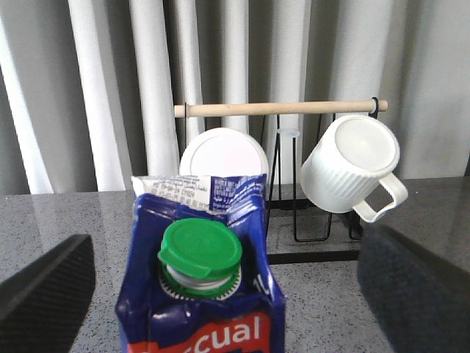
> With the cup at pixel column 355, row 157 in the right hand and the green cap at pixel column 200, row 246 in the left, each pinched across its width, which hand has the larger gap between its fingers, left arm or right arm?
Right arm.
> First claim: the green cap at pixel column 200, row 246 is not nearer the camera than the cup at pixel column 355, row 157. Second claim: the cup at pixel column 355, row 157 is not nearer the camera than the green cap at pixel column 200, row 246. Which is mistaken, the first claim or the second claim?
The first claim.
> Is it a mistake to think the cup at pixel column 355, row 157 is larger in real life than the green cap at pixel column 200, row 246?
No.
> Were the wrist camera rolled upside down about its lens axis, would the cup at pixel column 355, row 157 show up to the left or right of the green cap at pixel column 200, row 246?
Left.
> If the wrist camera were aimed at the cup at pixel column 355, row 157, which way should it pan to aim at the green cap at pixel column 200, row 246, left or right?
Left.
